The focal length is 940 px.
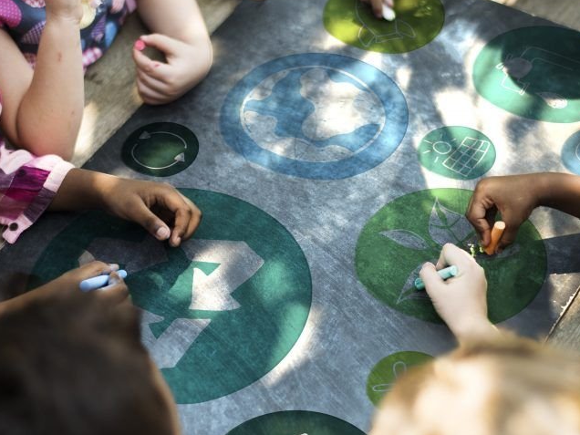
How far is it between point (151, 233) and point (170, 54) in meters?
0.37

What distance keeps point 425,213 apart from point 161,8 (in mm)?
653

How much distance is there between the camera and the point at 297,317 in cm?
141

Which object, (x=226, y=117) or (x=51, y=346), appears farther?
(x=226, y=117)

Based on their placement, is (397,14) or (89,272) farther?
(397,14)

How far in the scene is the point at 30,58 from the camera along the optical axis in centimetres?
166

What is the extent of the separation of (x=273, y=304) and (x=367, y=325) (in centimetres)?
15

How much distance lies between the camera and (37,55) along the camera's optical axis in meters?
1.54

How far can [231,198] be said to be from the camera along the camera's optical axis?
156cm

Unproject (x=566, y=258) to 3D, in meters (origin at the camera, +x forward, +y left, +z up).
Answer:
(1.48, -0.44, -0.06)

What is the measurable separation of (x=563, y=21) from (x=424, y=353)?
2.69 feet

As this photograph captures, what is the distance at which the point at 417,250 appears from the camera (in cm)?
149

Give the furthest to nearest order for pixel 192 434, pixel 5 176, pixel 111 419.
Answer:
pixel 5 176
pixel 192 434
pixel 111 419

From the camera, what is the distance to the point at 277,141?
1.64 metres

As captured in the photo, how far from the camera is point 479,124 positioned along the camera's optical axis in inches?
65.1

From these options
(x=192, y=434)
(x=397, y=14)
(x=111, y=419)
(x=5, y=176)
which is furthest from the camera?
(x=397, y=14)

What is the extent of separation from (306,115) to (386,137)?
15 centimetres

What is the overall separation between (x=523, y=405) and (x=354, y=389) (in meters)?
0.54

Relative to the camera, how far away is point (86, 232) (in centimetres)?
152

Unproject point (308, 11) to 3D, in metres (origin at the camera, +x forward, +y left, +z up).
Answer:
(1.84, -0.04, 0.40)

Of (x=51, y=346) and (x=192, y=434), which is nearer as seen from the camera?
(x=51, y=346)

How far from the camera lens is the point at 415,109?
5.49 ft

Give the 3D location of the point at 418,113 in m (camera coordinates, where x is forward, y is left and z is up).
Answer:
(1.67, -0.23, 0.18)
